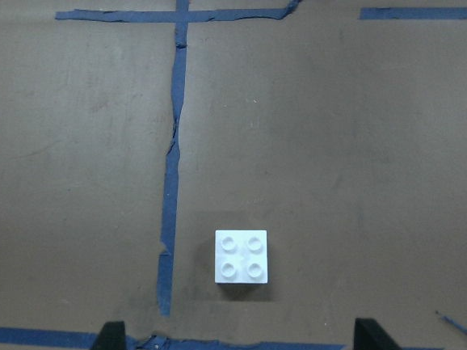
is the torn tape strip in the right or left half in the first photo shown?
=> right
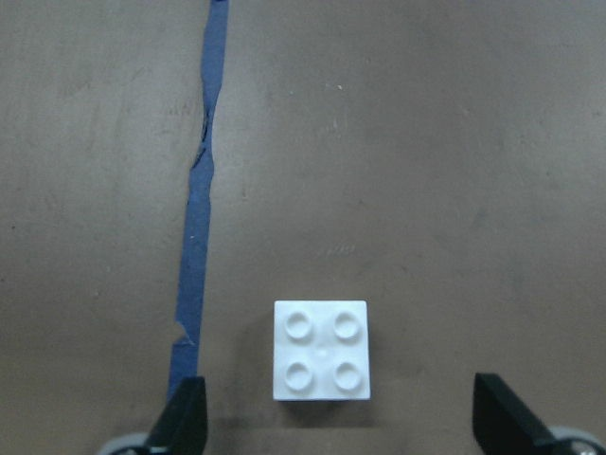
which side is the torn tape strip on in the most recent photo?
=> left
